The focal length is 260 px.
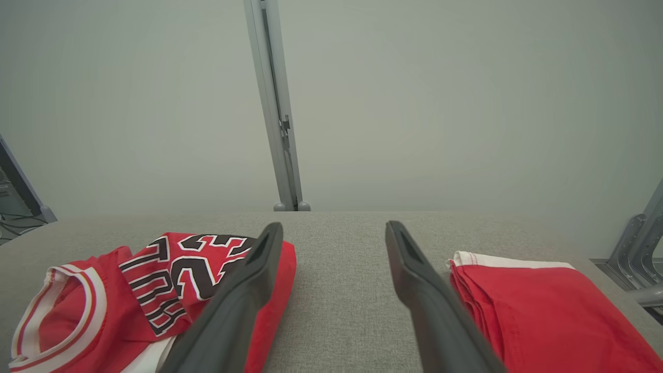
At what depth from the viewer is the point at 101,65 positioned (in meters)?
0.66

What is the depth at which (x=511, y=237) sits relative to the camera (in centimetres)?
38.5

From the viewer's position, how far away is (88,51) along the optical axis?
0.65 meters

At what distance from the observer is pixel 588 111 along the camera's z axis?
0.56 m

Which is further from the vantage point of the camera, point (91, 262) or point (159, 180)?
point (159, 180)

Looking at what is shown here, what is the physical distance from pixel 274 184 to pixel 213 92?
0.29m

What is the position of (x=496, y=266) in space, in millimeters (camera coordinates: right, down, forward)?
(172, 61, 259)

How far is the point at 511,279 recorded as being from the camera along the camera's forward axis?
24.5 cm

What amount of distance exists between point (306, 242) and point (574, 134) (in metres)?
0.69

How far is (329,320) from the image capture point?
10.23 inches

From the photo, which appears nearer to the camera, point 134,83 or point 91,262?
point 91,262

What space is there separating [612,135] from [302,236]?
769mm

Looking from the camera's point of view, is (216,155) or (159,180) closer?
(216,155)

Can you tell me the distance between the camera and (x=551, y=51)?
20.45 inches

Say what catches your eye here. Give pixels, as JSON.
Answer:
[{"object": "grey metal bracket", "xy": [634, 249]}]

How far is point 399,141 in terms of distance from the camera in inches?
26.21

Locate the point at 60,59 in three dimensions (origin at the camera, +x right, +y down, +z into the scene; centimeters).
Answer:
(-74.1, -40.8, 66.6)

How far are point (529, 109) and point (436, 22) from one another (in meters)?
0.29
